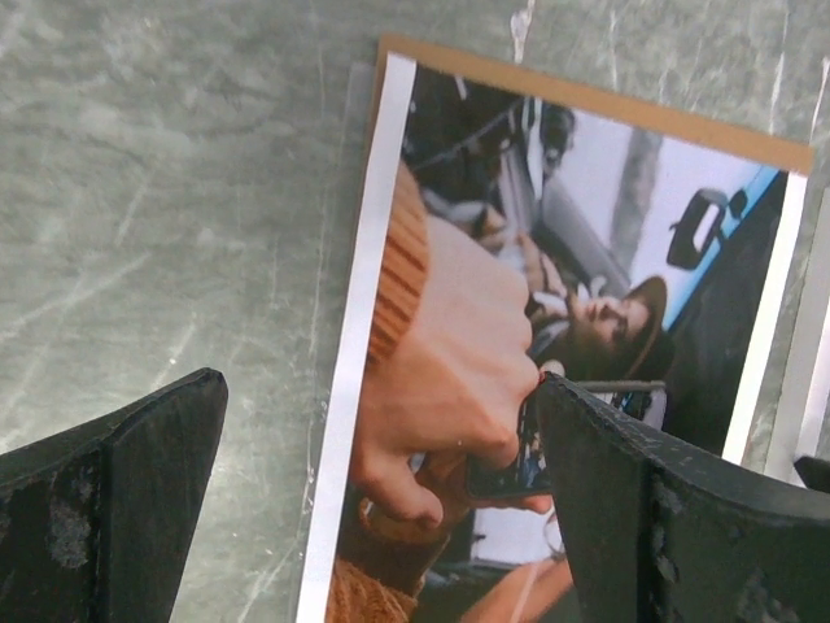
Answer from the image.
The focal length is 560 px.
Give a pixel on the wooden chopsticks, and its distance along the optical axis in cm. I don't see the wooden chopsticks anywhere in the frame.
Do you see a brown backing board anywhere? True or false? true
